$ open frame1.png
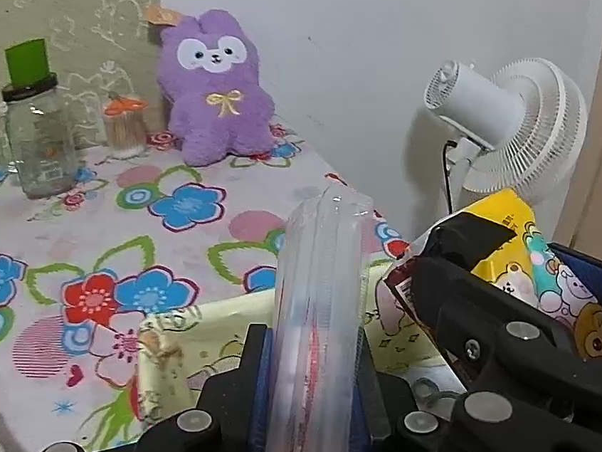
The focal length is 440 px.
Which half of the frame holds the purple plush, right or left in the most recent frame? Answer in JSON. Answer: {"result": "left"}
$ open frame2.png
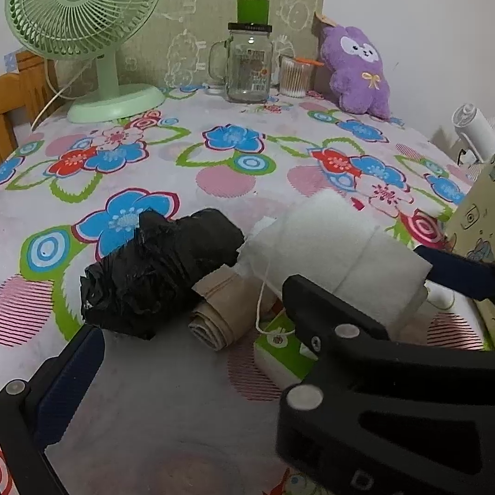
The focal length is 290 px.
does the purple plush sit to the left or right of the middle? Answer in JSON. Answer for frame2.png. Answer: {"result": "right"}
